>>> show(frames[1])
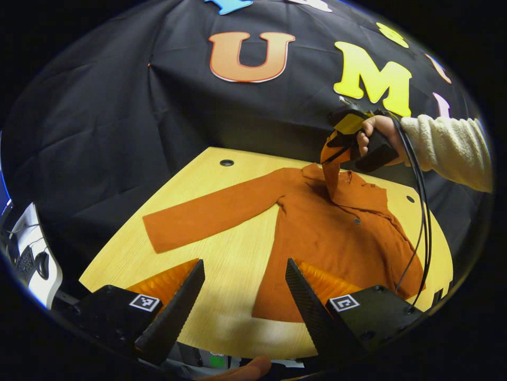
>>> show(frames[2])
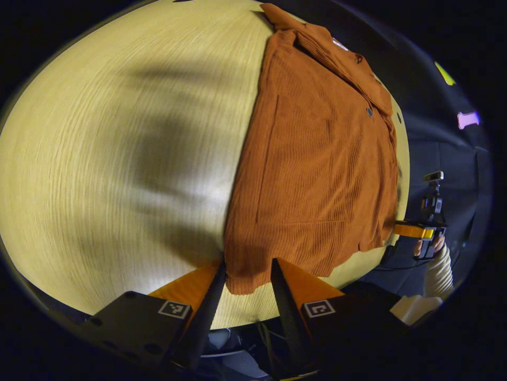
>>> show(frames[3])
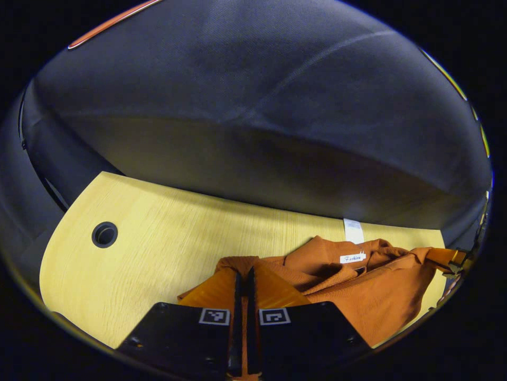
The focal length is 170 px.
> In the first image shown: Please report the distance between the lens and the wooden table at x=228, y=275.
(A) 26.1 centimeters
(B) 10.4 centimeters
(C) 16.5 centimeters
A
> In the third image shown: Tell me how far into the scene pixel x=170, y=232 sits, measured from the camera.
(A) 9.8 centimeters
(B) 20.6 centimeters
B
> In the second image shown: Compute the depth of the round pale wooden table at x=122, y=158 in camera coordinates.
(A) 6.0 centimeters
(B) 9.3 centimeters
B
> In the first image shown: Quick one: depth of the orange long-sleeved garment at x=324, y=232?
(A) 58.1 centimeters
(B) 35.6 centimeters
B
